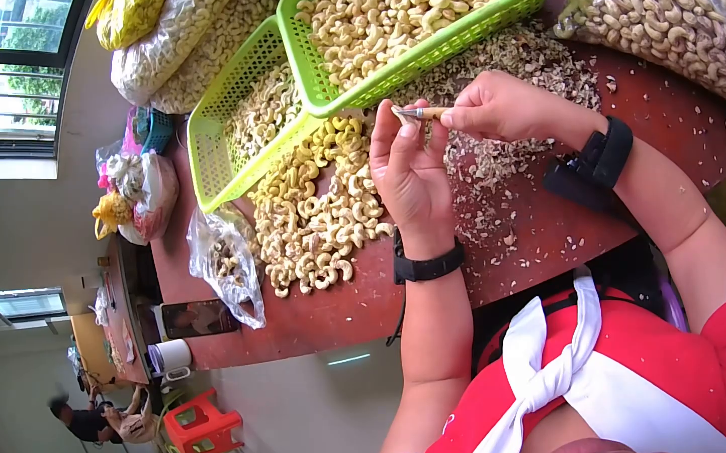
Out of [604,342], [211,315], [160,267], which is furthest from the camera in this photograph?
[160,267]

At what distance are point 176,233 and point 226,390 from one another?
1529 mm

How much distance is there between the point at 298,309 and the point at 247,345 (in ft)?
0.71

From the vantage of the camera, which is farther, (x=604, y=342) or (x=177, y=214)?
(x=177, y=214)

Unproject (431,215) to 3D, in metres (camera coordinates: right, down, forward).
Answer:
(0.062, -0.010, 0.280)

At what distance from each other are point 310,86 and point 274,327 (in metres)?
0.42

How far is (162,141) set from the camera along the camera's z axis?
78.8 centimetres

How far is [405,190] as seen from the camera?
10.46 inches

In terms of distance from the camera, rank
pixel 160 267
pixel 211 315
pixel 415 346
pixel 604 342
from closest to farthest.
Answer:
1. pixel 604 342
2. pixel 415 346
3. pixel 211 315
4. pixel 160 267

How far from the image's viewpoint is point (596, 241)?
25.6cm

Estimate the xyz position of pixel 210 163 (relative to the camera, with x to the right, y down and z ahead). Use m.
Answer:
(-0.318, -0.130, 0.579)

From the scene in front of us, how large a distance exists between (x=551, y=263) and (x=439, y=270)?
128 millimetres

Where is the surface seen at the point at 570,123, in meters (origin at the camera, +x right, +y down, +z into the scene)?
(0.159, -0.078, 0.188)

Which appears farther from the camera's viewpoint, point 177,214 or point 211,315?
point 177,214

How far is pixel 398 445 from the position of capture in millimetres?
235

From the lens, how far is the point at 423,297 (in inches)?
12.02

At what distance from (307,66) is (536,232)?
13.76 inches

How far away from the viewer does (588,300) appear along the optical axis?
211 mm

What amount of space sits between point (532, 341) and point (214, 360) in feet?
2.56

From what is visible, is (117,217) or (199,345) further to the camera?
(199,345)

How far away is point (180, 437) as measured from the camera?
4.412 ft

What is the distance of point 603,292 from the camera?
0.29 m

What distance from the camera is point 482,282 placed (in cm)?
33.2
